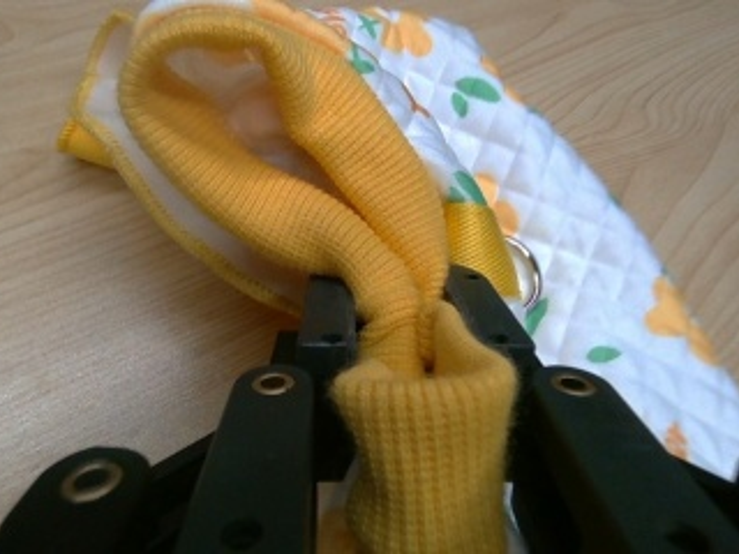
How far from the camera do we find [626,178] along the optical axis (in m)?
0.218

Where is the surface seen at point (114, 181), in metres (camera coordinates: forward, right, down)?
(0.152, -0.080, -0.030)

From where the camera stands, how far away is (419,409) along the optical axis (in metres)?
0.063

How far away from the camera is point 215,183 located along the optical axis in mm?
90

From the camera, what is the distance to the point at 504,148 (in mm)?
153

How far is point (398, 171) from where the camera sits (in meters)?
0.095

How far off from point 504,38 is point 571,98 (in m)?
0.045

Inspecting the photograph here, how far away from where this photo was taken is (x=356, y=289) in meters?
0.093

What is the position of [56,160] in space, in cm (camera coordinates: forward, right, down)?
(15.0, -9.7, -3.6)

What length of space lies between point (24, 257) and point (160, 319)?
0.042 m

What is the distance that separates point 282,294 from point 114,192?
0.246 ft

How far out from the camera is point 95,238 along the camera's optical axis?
0.141m

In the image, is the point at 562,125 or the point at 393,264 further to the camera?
the point at 562,125

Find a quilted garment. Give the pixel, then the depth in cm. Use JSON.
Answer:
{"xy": [571, 220], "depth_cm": 14.4}

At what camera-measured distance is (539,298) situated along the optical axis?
138mm

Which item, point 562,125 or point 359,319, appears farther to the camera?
point 562,125

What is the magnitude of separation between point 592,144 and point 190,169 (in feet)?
0.624
